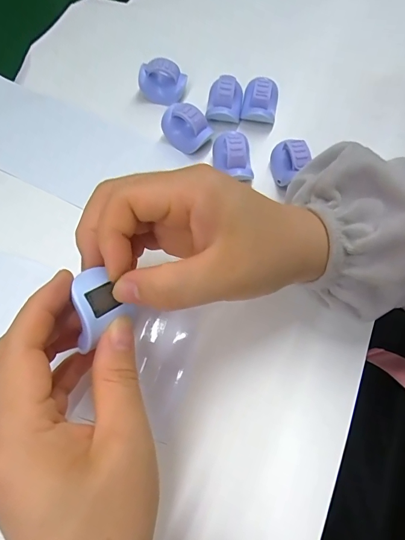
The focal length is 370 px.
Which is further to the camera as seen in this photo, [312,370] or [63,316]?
[312,370]

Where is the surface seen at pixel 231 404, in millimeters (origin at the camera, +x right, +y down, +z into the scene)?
(18, 85, 233)

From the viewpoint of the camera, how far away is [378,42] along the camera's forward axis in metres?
1.012

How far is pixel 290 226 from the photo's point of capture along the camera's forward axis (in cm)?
18.1

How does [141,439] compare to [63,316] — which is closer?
[141,439]

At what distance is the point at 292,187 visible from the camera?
0.252 m

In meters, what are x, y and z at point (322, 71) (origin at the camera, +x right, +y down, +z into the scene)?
(0.386, -0.638, 1.193)

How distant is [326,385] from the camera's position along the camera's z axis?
0.234 meters

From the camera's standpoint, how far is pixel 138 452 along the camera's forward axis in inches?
5.90

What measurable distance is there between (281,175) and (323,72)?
112.1 centimetres

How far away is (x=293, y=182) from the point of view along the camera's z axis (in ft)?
0.829

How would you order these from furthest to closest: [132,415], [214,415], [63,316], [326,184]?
[214,415], [326,184], [63,316], [132,415]

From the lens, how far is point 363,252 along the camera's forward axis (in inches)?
7.55

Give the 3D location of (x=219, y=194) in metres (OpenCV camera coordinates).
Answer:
(0.008, -0.035, 0.171)

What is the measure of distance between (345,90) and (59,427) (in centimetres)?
148.1

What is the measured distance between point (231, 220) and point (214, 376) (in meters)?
0.114

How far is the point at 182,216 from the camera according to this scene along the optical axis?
177 mm

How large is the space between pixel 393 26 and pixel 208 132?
0.925 m

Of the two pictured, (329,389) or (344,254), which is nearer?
(344,254)

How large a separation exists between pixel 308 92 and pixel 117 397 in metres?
1.429

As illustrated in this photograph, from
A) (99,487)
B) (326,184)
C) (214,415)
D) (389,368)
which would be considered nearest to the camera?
(99,487)

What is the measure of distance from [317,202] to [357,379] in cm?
11.4

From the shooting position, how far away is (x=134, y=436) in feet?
0.498
